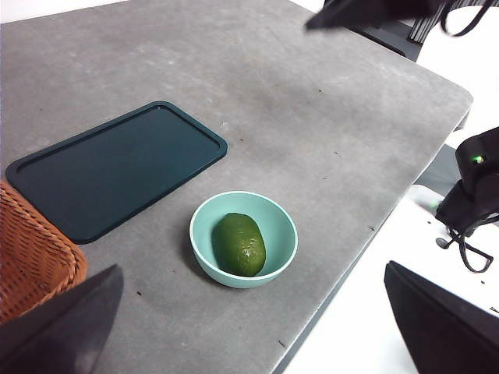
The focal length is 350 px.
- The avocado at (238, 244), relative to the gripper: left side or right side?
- Left, no doubt.
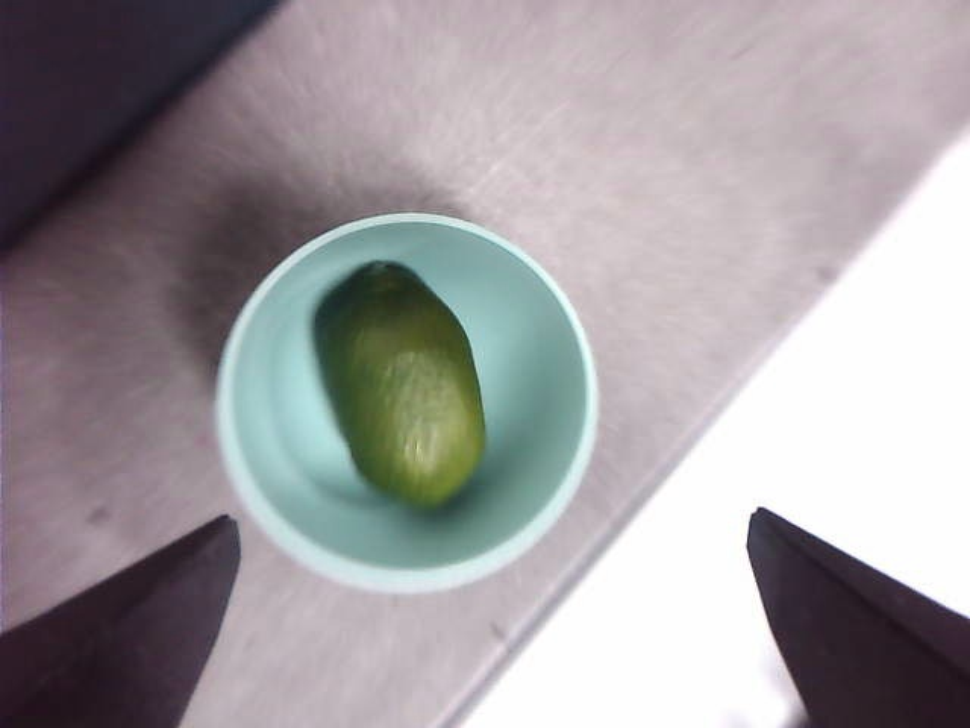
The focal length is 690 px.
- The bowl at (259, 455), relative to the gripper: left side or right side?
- Left, no doubt.
